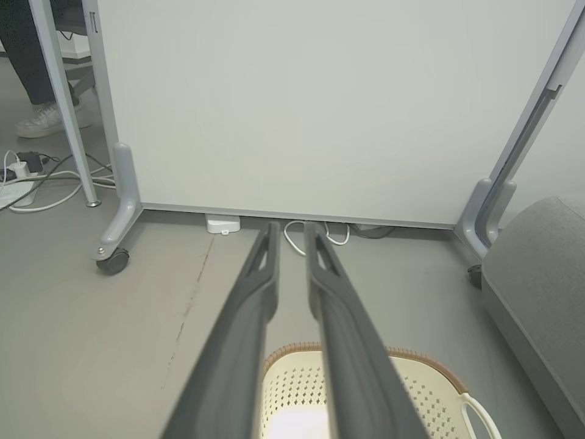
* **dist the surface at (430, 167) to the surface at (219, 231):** 601 mm
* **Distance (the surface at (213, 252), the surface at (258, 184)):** 213 mm
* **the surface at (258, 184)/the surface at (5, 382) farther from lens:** the surface at (258, 184)
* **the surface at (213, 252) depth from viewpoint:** 783 mm
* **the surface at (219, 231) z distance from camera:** 847 mm
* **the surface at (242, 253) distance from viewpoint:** 798 mm
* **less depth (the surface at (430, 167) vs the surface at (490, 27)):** the surface at (490, 27)
